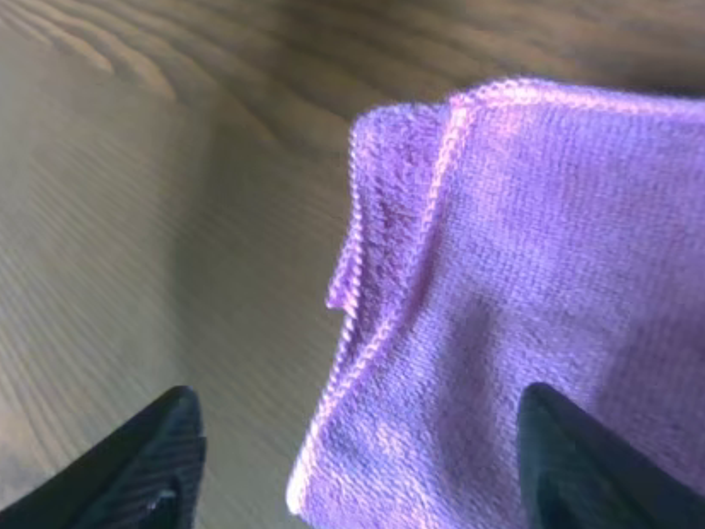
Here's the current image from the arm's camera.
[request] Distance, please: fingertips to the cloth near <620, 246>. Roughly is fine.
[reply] ~6 centimeters
